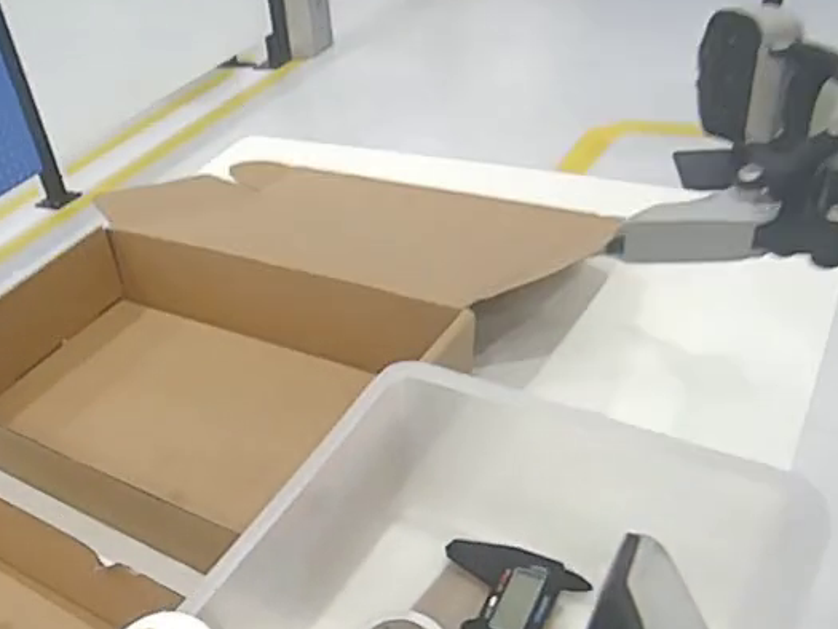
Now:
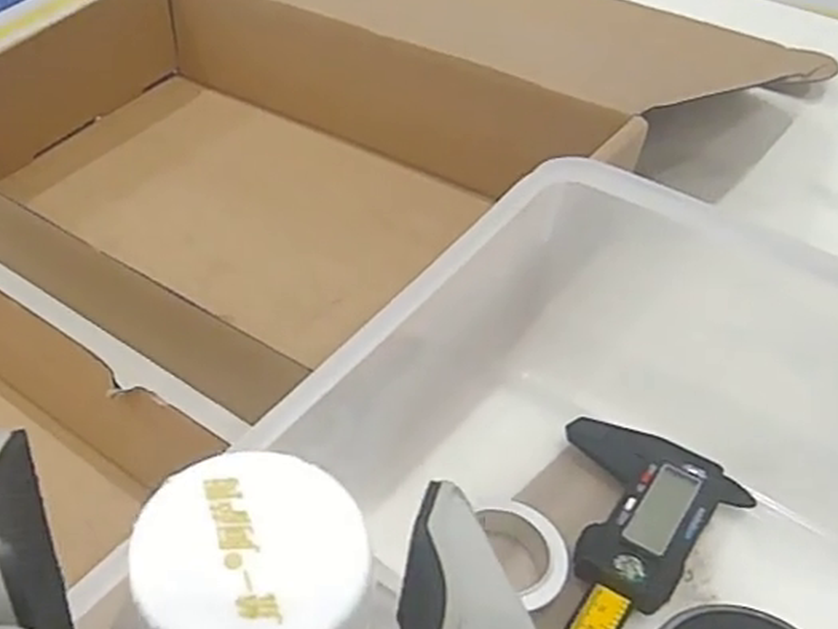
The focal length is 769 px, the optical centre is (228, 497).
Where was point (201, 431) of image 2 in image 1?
[165, 591]
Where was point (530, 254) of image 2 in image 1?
[391, 429]
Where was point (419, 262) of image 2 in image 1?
[326, 431]
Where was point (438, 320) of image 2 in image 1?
[325, 490]
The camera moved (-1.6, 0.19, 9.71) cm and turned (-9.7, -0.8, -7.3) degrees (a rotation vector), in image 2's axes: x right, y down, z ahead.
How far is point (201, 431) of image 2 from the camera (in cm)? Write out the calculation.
In image 1: (165, 591)
Lens distortion: small
Without the rotation = (165, 591) rotated by (9.7, 0.8, 7.3) degrees = (173, 453)
Disparity in x = 173 - 201 = -28 px
Pixels from centre = 173 - 228 = -55 px
Depth = (focal length × move right - pixels from centre × move ahead) / disparity = (769 × (-1.6) - (-55) × 9.71) / (-28) = (-1230.4 - (-534.05)) / (-28) = -696.35 / (-28) = 24.9 cm
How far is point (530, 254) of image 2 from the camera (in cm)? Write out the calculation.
In image 1: (391, 429)
Lens distortion: small
Without the rotation = (391, 429) rotated by (9.7, 0.8, 7.3) degrees = (423, 317)
Disparity in x = 423 - 530 = -107 px
Pixels from centre = 423 - 228 = 195 px
Depth = (focal length × move right - pixels from centre × move ahead) / disparity = (769 × (-1.6) - 195 × 9.71) / (-107) = (-1230.4 - 1893.45) / (-107) = -3123.85 / (-107) = 29.2 cm
